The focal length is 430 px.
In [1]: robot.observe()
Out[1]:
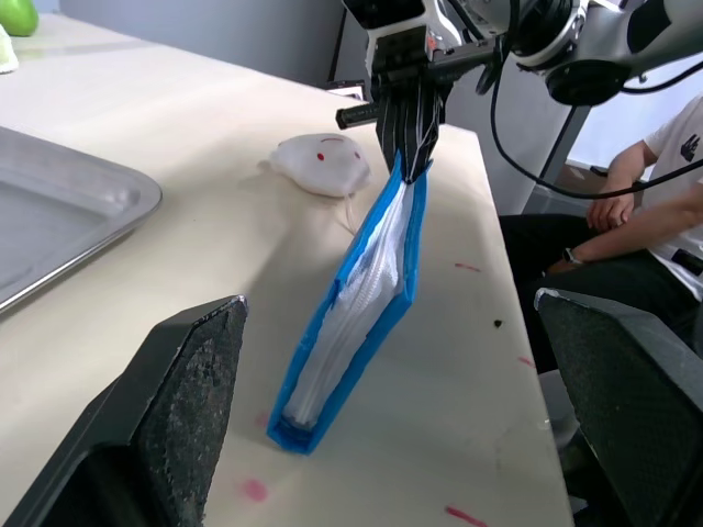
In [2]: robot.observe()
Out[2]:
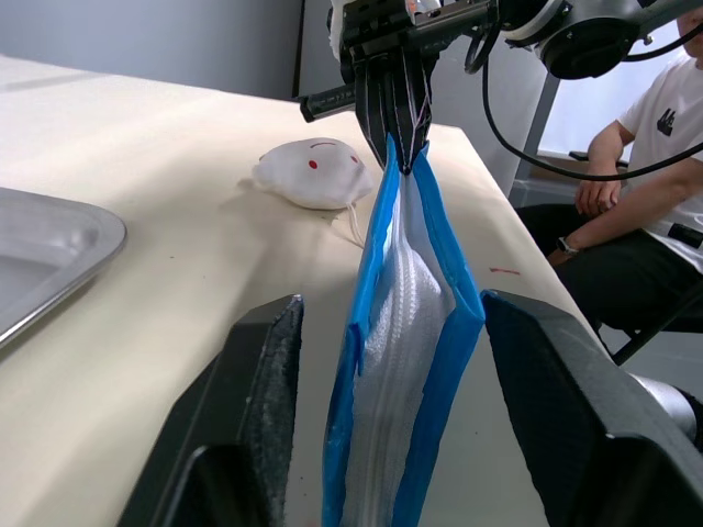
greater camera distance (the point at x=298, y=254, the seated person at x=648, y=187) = The seated person at x=648, y=187
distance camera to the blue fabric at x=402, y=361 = 9 centimeters
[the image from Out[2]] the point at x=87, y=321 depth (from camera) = 19 centimeters
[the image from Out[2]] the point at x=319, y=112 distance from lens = 26 centimeters
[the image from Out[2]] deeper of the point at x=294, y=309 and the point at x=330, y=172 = The point at x=330, y=172
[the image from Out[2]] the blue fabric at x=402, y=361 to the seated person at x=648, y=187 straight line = 109 centimeters
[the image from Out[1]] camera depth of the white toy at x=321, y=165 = 37 centimeters
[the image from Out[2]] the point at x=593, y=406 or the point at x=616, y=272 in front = The point at x=593, y=406
